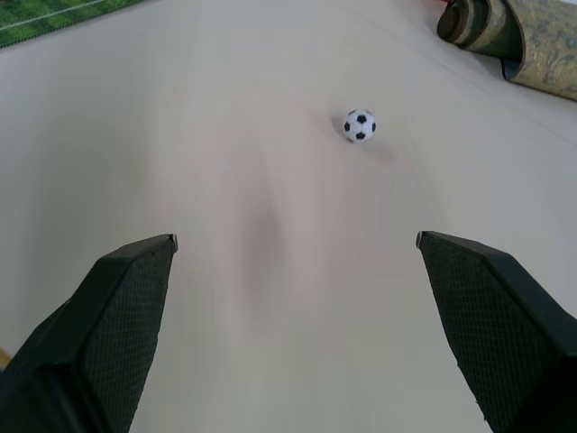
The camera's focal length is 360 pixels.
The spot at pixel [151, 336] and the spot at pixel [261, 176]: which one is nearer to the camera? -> The spot at pixel [151, 336]
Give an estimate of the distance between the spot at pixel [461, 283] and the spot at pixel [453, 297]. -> 0.2 in
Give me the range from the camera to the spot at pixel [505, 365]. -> 2.6 in
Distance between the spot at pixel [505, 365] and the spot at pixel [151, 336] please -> 2.9 in
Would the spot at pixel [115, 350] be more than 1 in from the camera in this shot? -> Yes
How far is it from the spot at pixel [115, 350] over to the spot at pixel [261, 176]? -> 6.4 in
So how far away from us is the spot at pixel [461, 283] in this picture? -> 3.2 in
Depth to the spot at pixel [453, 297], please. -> 3.3 in
